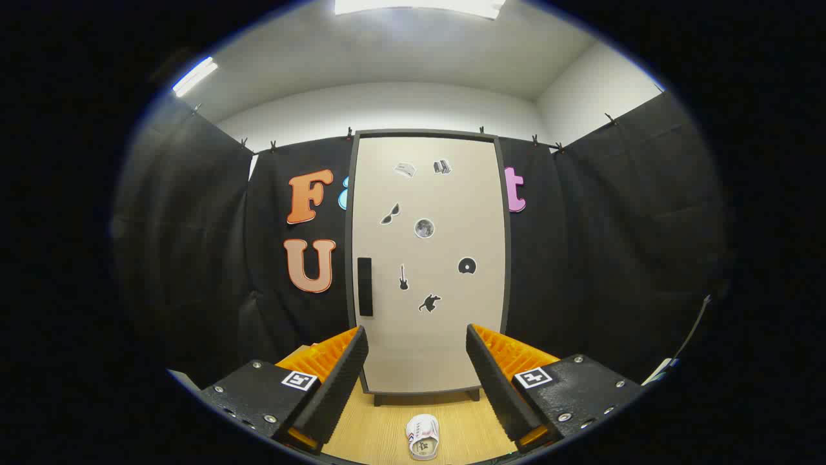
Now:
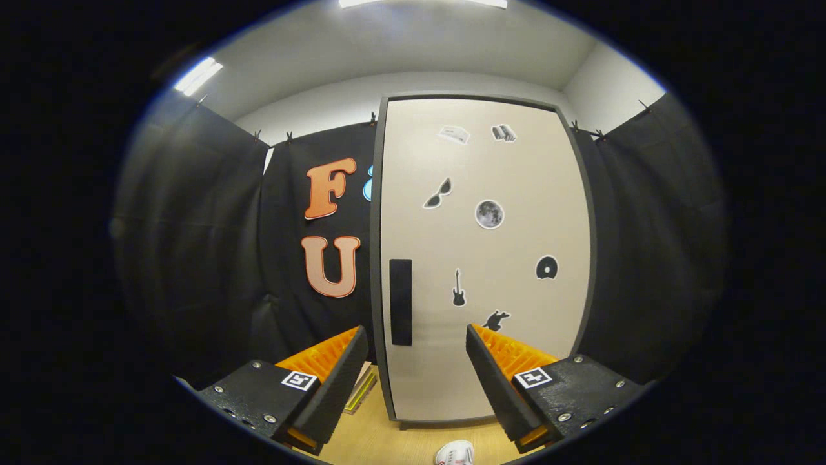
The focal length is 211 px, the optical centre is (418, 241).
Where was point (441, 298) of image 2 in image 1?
[393, 285]
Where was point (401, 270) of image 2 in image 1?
[364, 266]
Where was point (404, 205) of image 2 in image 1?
[367, 221]
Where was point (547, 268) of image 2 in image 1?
[467, 266]
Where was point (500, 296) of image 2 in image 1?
[432, 283]
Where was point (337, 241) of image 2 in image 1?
[315, 244]
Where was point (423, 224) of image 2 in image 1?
[379, 235]
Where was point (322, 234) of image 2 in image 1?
[303, 237]
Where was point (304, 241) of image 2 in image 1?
[287, 243]
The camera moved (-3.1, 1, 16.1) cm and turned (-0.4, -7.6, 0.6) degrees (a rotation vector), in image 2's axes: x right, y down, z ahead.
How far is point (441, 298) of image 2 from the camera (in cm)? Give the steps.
In image 1: (393, 285)
Lens distortion: too large to triangulate
Estimated depth ≈ 30.1 cm
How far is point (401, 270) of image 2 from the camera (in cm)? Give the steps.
In image 1: (364, 266)
Lens distortion: small
With the camera's turn undone = (364, 266) rotated by (0.4, 7.6, -0.6) degrees = (393, 264)
Shift in x = 393 - 401 = -8 px, too small to triangulate
Estimated depth ≈ 30.7 cm
